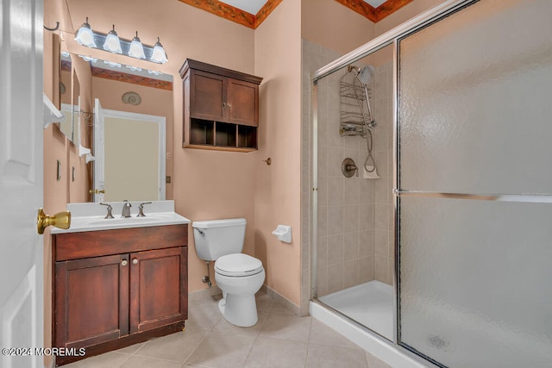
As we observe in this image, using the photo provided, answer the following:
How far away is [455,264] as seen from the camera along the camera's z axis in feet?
4.81

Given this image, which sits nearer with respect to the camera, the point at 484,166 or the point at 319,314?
the point at 484,166

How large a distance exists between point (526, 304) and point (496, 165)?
0.67 m

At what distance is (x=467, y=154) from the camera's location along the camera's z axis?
4.66ft

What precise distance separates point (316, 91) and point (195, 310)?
2115mm

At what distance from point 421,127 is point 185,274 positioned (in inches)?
71.1

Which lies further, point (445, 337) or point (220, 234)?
point (220, 234)

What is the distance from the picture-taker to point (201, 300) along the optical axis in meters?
2.46

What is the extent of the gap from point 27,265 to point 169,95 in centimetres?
205

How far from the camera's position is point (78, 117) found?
186cm

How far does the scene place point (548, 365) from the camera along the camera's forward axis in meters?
1.20

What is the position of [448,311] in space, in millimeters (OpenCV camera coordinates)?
(940, 694, 1465)

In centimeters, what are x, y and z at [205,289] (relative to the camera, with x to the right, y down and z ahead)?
(-66, 98, 251)

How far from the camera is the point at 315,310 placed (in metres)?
2.18

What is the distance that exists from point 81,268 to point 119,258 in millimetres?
195

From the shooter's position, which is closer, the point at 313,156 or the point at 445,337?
the point at 445,337

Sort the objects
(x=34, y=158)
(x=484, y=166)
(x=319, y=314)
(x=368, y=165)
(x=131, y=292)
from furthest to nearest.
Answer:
(x=368, y=165) > (x=319, y=314) > (x=131, y=292) > (x=484, y=166) > (x=34, y=158)

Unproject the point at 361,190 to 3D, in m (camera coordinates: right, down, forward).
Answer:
(0.84, 0.06, 2.64)

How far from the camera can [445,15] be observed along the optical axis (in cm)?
141

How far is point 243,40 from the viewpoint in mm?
2744

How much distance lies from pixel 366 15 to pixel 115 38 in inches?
90.6

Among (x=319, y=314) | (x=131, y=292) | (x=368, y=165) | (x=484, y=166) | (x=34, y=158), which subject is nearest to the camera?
(x=34, y=158)

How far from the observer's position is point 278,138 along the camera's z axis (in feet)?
8.10
